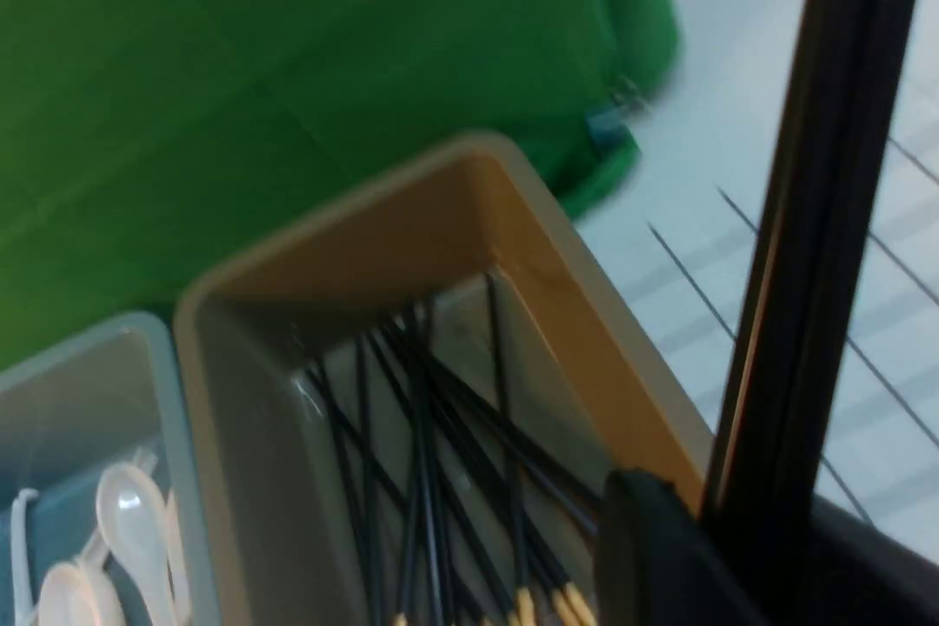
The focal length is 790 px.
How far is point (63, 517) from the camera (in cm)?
51.6
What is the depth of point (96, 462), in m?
0.525
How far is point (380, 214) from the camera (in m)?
0.438
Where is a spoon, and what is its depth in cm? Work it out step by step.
Position in the image: (128, 494)
Endpoints: (108, 548), (166, 542)
Span in pixels = sqrt((166 - 108)^2 + (548 - 542)^2) = 58 px
True span: about 3.3 cm
Depth = focal length * true span / span in pixels = 790 * 3.3 / 58 = 44.9 cm
